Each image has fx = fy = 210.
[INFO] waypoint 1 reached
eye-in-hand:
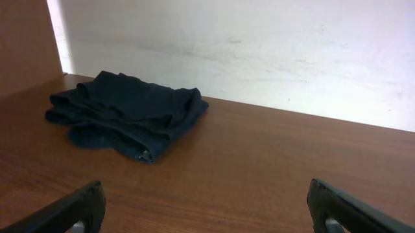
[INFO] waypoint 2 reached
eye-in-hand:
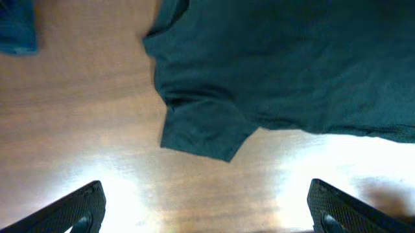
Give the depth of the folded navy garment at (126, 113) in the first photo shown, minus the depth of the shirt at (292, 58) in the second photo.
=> 8.1 cm
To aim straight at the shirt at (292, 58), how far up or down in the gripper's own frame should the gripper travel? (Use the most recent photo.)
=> Up: 0.9 cm
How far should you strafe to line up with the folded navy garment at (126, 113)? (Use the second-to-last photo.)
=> Left: 15.8 cm
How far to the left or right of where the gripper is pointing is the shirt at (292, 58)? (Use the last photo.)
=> Right: 13.1 cm
